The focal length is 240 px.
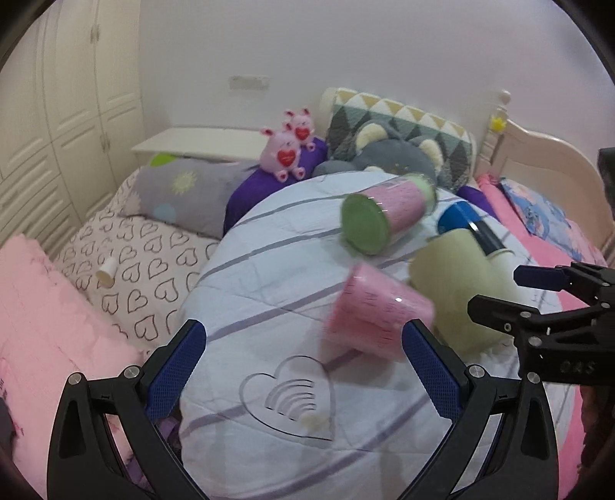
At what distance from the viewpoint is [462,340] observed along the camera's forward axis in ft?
0.495

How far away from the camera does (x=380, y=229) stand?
0.219 m

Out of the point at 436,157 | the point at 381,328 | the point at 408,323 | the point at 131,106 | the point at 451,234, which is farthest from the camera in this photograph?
the point at 131,106

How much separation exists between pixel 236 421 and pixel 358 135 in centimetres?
94.8

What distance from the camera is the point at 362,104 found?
85.3cm

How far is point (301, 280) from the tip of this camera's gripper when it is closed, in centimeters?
8.5

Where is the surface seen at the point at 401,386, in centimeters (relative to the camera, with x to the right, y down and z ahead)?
(7.7, 10.3, 15.1)

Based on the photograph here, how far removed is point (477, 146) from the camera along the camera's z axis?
88.4 cm

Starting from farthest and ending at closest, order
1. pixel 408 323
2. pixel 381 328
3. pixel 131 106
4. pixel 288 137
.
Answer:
pixel 131 106 > pixel 288 137 > pixel 381 328 > pixel 408 323

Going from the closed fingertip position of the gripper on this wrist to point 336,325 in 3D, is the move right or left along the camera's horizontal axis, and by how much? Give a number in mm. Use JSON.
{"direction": "right", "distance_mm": 21}

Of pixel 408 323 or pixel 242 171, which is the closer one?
pixel 408 323

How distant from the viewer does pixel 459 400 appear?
0.055m

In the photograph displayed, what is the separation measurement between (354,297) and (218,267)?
5.52 inches

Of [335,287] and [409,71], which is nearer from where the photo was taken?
[335,287]

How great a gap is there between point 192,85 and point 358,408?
1.655 m

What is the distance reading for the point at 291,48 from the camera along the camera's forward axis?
84.6cm

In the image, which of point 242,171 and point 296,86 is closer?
point 242,171

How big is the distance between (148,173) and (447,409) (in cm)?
120.8

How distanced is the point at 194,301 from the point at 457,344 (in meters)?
0.231

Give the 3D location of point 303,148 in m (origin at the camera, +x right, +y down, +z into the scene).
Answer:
(0.003, -0.370, 0.788)

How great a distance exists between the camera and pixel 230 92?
108.8 centimetres

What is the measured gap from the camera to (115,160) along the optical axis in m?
1.200

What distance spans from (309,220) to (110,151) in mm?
1706

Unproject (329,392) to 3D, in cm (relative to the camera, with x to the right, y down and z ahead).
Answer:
(2.0, 9.8, 14.6)

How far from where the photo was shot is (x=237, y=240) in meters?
0.247

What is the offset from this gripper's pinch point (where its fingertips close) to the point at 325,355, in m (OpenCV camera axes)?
(0.018, 0.043, 0.036)

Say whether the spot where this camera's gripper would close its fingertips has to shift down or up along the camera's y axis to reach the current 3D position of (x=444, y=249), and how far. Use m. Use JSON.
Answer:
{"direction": "up", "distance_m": 0.037}
